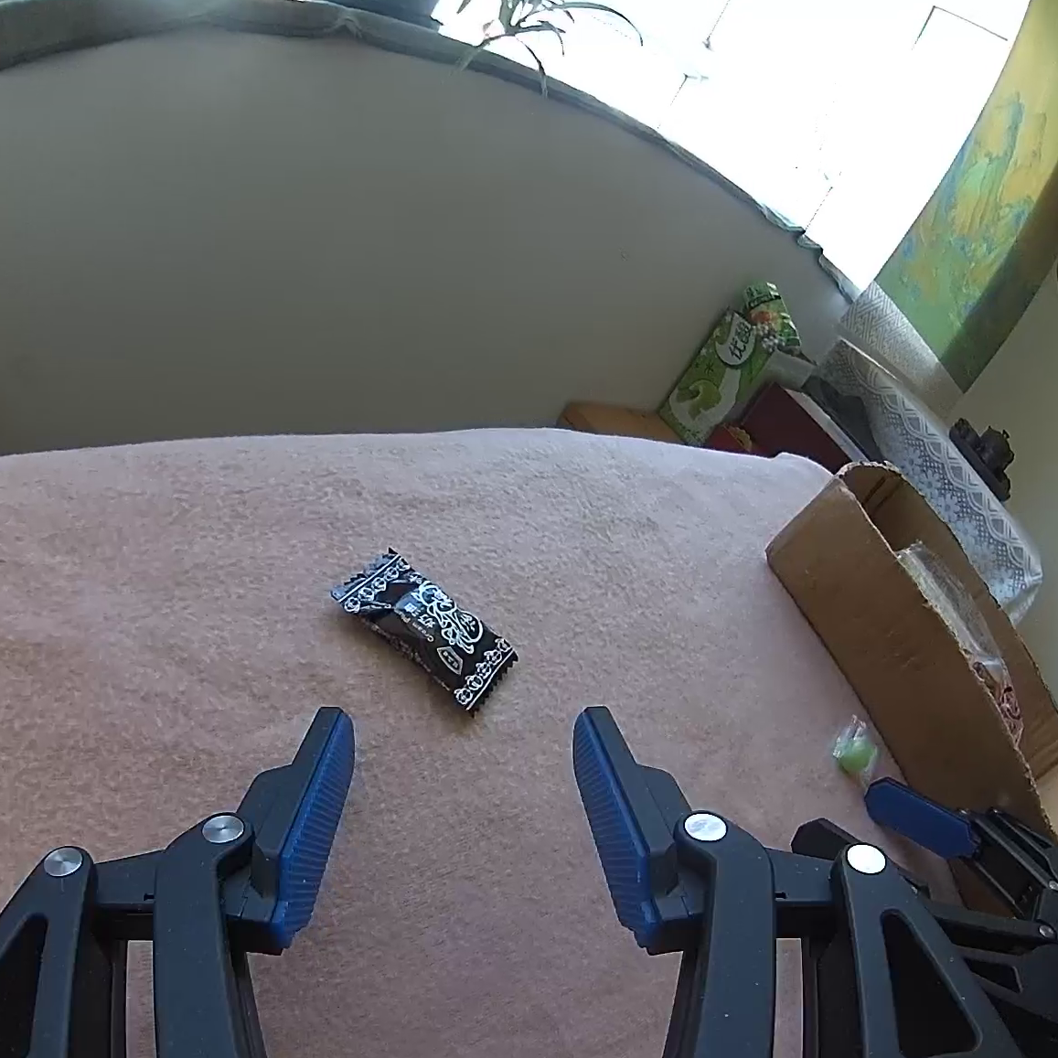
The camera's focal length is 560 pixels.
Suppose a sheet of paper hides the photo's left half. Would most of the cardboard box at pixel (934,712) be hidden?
no
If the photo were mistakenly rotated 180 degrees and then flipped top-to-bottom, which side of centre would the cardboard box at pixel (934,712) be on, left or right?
left
